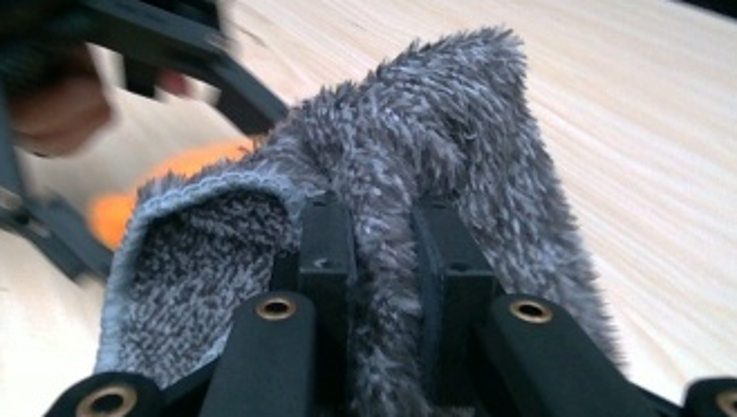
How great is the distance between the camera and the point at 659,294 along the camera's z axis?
0.248 meters

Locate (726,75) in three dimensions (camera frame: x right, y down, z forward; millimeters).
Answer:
(266, -100, 383)

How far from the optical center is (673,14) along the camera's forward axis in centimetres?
44.8

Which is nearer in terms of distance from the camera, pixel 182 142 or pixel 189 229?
pixel 189 229

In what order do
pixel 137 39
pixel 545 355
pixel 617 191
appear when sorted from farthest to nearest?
pixel 617 191 → pixel 137 39 → pixel 545 355

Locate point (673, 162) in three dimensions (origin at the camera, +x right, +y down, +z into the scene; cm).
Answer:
(18.6, -2.8, 31.4)

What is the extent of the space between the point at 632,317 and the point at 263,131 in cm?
19.0

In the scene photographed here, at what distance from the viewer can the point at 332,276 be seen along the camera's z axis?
72 millimetres

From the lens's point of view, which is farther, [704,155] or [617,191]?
[704,155]

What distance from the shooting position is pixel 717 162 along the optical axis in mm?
316

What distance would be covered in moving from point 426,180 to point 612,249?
197mm

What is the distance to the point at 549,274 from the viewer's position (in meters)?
0.118

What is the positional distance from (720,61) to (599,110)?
5.16 inches

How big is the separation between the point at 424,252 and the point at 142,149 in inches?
10.62

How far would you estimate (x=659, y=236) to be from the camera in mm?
273

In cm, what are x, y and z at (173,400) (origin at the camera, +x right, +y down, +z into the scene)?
(-2.7, 2.6, 6.5)

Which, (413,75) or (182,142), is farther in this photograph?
(182,142)

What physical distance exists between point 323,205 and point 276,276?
0.054 ft

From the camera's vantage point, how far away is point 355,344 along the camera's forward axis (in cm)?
8.3

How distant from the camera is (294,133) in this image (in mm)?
114

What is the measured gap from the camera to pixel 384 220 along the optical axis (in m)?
0.093

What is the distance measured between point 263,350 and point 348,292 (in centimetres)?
1.8

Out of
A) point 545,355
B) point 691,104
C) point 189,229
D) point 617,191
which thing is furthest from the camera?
point 691,104
